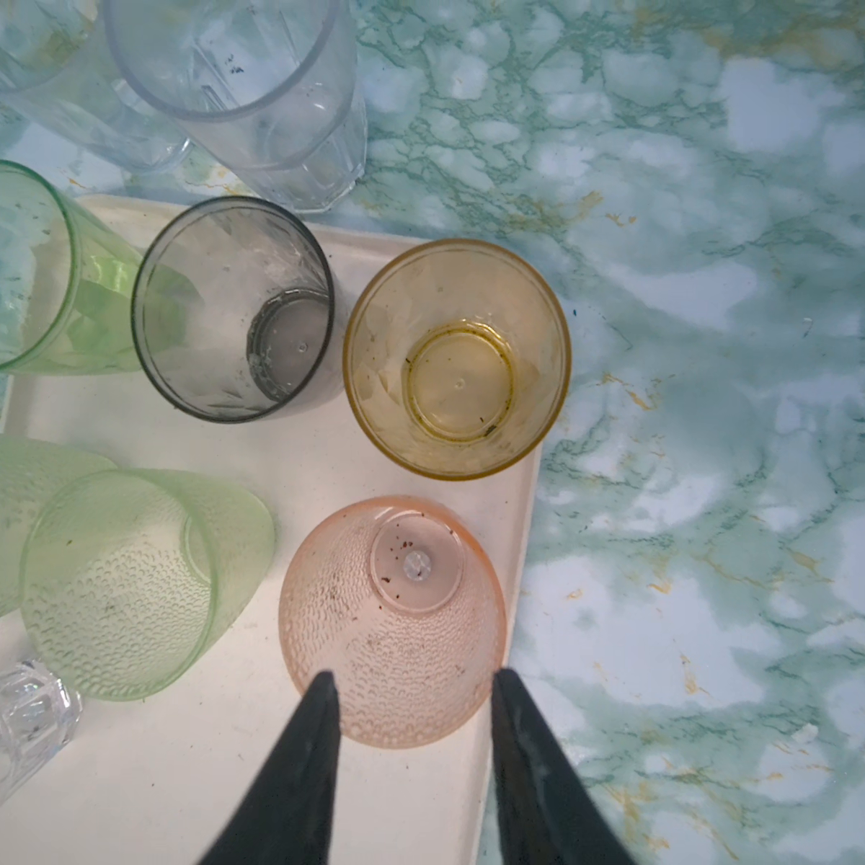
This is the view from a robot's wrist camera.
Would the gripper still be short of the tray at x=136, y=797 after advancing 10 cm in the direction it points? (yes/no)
no
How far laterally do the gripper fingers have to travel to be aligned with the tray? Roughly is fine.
left 14 cm
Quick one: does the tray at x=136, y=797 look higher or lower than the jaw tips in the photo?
lower
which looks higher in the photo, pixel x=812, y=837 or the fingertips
the fingertips
